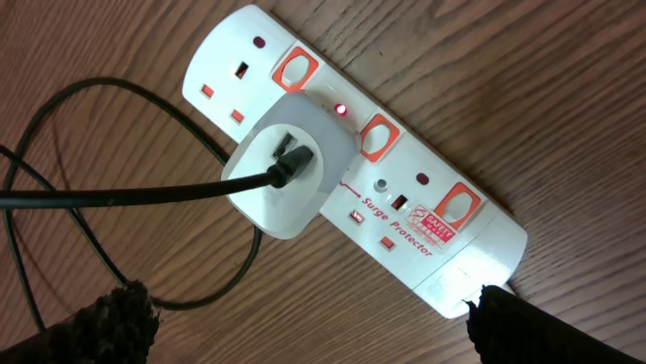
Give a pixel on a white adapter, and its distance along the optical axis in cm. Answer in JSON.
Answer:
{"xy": [267, 209], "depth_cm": 15.5}

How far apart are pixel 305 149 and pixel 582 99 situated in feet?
0.461

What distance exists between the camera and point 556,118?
0.166 metres

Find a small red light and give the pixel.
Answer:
(339, 107)

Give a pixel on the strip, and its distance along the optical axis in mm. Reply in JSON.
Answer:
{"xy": [443, 227], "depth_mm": 169}

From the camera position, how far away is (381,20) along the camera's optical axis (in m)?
0.174

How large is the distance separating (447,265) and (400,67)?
109 mm

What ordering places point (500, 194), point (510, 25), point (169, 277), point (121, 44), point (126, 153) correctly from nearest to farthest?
point (510, 25) → point (500, 194) → point (121, 44) → point (126, 153) → point (169, 277)

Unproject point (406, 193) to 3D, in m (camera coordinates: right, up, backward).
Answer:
(0.045, -0.006, -0.170)

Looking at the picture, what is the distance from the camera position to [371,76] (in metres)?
0.183

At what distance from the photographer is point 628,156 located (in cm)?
16.2

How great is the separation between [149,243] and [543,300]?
0.279 metres

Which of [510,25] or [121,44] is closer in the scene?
[510,25]

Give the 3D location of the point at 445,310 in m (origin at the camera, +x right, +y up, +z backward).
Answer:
(0.070, -0.072, -0.181)

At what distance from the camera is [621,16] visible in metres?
0.148

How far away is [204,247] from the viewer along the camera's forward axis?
248 millimetres

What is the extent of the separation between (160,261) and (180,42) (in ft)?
0.552

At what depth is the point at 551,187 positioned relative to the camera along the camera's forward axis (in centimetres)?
17.5

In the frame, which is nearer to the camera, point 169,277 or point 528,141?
point 528,141

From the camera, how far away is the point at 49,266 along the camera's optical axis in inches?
11.87
